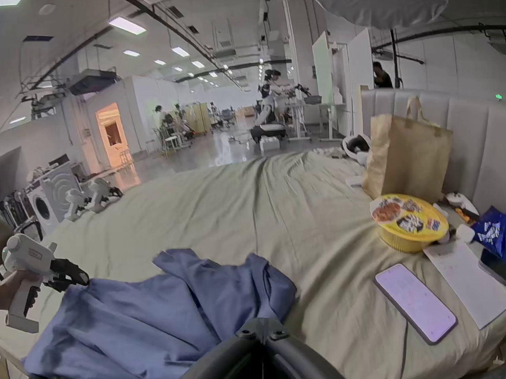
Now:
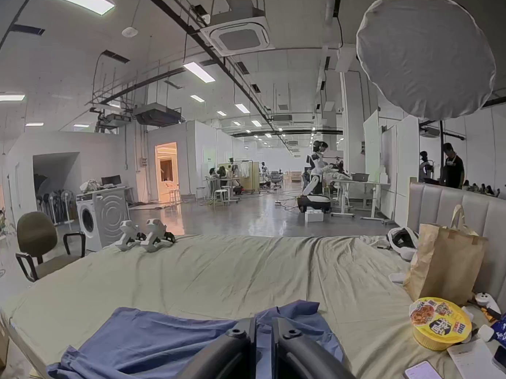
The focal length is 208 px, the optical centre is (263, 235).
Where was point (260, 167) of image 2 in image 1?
[209, 107]
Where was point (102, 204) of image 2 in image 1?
[51, 186]
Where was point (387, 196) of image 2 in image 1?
[344, 116]
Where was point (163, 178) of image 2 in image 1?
[112, 143]
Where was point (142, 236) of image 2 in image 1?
[89, 200]
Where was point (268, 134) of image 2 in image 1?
[212, 73]
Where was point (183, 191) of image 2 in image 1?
[133, 150]
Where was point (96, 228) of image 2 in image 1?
[51, 212]
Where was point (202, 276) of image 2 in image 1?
[146, 218]
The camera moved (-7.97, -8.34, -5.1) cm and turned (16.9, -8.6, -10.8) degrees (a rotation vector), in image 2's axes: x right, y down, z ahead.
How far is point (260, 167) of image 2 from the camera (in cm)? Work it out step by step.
Same point in image 1: (209, 107)
Lens distortion: too large to triangulate
Depth by eye ≈ 707.7 cm
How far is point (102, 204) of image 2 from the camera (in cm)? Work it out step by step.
Same point in image 1: (51, 186)
Lens distortion: too large to triangulate
Depth by eye ≈ 216.4 cm
